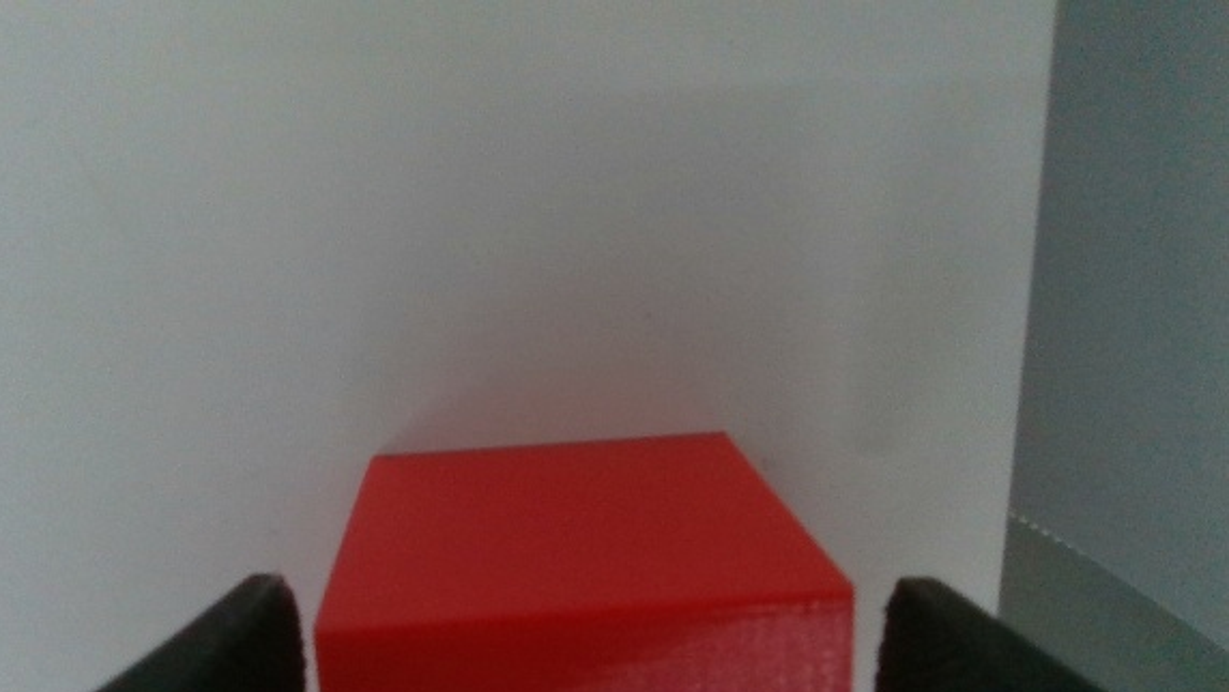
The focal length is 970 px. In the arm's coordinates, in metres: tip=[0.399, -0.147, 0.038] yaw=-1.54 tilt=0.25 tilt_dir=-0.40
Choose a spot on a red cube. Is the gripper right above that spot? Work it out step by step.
Red cube: at (574, 581)
Going straight down, the gripper lands at: (587, 653)
Error right in the picture ≈ -0.004 m
Error up in the picture ≈ 0.015 m
Picture right, in the arm's axes = (cos(yaw), sin(yaw)) = (cos(-1.54), sin(-1.54)) = (0.031, -1.000)
Picture up, in the arm's axes = (-sin(yaw), cos(yaw)) = (1.000, 0.031)
Move = error right × picture right + error up × picture up = -0.004 × (0.031, -1.000) + 0.015 × (1.000, 0.031) = (0.015, 0.004) m
New position = tip + move = (0.399, -0.147) + (0.015, 0.004) = (0.414, -0.143) m
Length of the move = √(0.015² + 0.004²) = 0.016 m
Lined up (within 0.02 m)? 0.016 < 0.02, so yes
